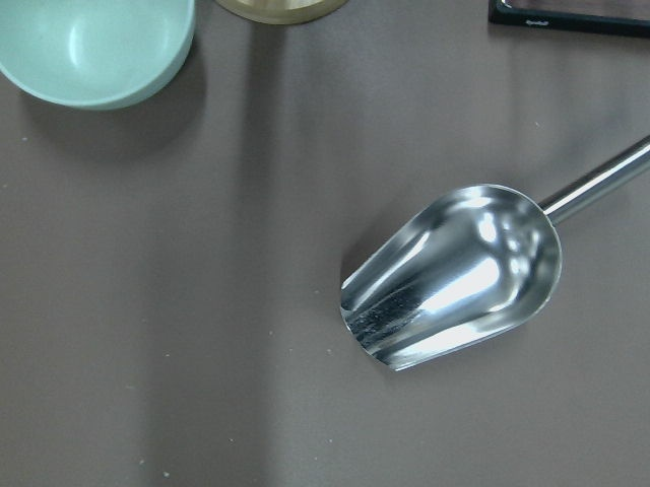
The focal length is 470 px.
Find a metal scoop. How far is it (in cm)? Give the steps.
Pixel: (470, 269)
Endpoints: (479, 186), (531, 316)
Apparent size = sqrt((531 - 479)^2 + (316 - 186)^2) = 140 px
Physical size ≈ 9.0 cm
Distance from the camera = focal length * physical size / apparent size = 470 * 9.0 / 140 = 30.2 cm
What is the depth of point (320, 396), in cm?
33.4
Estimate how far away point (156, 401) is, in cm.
33.2
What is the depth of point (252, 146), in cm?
34.2
